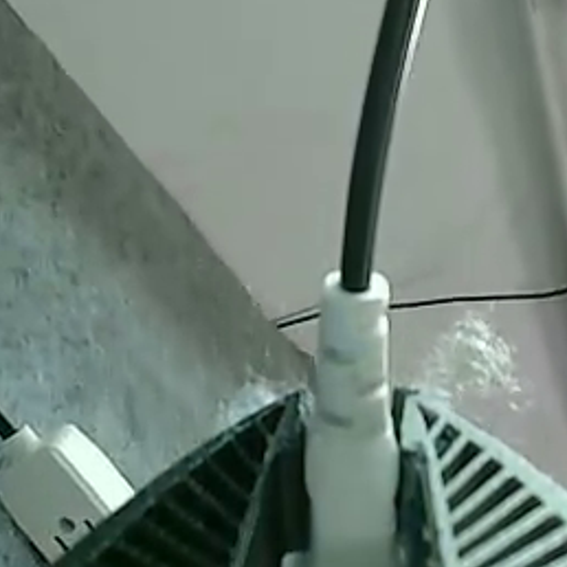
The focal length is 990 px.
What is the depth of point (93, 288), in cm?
44.9
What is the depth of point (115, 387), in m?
0.433
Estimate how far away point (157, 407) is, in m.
0.473
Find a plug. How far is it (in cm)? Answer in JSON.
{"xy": [58, 484], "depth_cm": 30.8}
